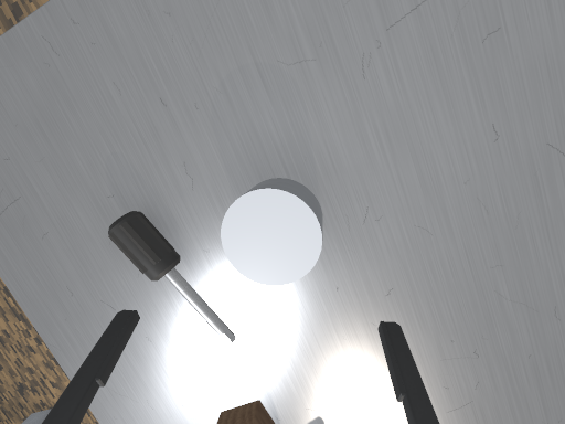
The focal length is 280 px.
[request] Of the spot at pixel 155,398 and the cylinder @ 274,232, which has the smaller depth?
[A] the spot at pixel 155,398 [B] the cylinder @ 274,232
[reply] B
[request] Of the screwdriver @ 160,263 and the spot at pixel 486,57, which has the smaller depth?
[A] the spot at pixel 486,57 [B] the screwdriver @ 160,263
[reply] A
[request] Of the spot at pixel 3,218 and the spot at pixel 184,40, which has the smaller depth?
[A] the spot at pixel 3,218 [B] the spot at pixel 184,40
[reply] B
